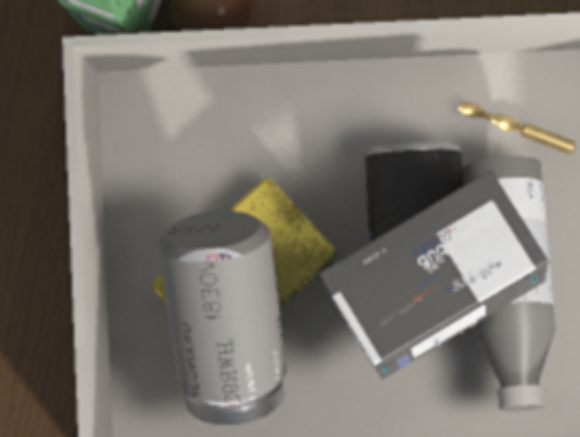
### Can you tell how far the surface at [475, 88] is from the camera (m)? Return JSON.
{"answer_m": 1.30}

### What depth would a depth sensor at the camera report for the surface at [374, 423] (m)? Return JSON.
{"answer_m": 1.29}

### How far apart are the surface at [374, 423] and the surface at [576, 205] in real space, point to point (m)? Return JSON.
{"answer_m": 0.21}

### Give the depth of the surface at [273, 152] relative to the camera. Report lengths in m. Return JSON.
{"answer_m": 1.30}

